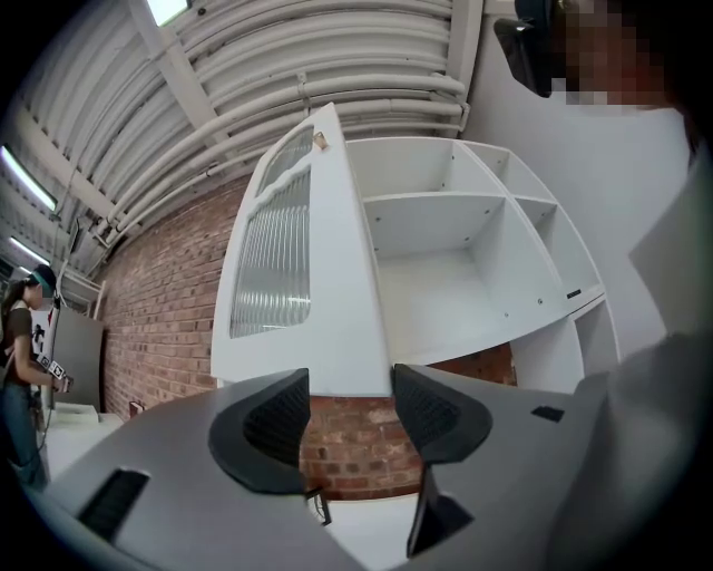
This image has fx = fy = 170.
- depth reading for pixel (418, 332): 45.7 cm.
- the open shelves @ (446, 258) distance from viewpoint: 53.4 cm.
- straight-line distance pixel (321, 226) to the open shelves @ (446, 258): 52.6 cm.
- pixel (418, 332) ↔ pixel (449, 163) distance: 63.7 cm.
